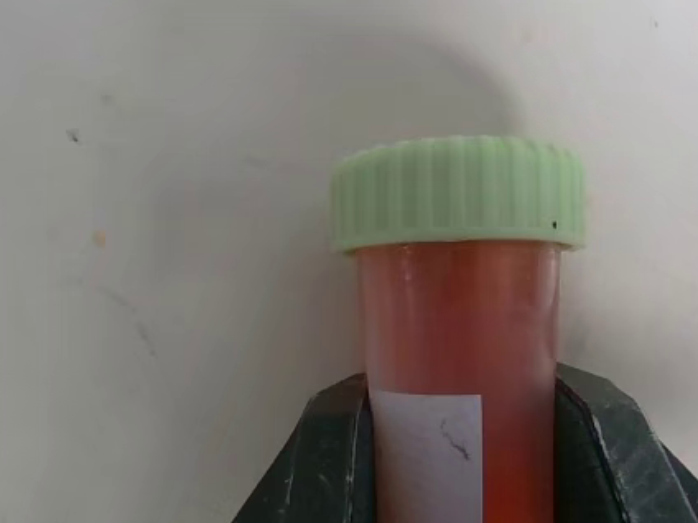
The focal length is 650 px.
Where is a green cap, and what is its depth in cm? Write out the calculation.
Position in the image: (437, 188)
Edge pixels: (331, 195), (583, 190)
Apparent size = √((583 − 331)² + (195 − 190)²) = 252 px
True size ≈ 3.1 cm
Distance = focal length × true size / apparent size = 650 × 3.1 / 252 = 8.0 cm
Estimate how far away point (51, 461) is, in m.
0.100
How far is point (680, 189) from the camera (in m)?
0.103
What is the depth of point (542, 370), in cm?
8.0
